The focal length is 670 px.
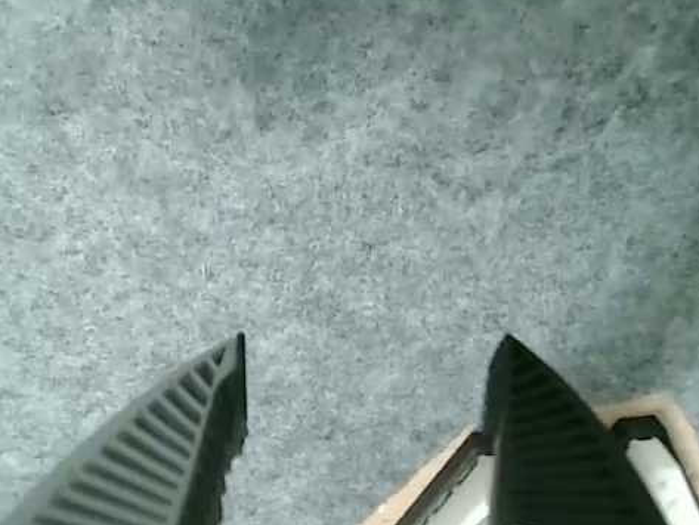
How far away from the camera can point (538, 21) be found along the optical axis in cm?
16.9

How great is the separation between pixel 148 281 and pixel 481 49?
0.361ft

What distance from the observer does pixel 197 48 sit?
0.16 metres

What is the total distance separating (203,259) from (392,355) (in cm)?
7.1

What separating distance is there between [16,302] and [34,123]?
5.4 centimetres

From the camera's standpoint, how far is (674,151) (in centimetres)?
19.8

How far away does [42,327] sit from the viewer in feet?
0.62

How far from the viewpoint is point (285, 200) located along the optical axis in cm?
18.4

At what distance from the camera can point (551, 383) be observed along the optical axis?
11.3 cm

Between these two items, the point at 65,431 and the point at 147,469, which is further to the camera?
the point at 65,431

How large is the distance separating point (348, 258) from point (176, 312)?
5.4cm

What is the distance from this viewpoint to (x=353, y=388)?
226mm

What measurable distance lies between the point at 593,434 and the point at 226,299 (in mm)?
121

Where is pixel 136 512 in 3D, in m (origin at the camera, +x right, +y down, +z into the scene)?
(-0.027, 0.031, 0.084)

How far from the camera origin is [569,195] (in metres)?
0.20

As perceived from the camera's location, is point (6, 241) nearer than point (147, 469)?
No

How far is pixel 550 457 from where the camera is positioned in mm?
97

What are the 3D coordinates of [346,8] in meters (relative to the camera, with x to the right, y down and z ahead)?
(-0.001, -0.060, 0.158)

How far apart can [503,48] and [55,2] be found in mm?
108

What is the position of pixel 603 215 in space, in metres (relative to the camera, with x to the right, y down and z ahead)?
(0.075, -0.014, 0.208)
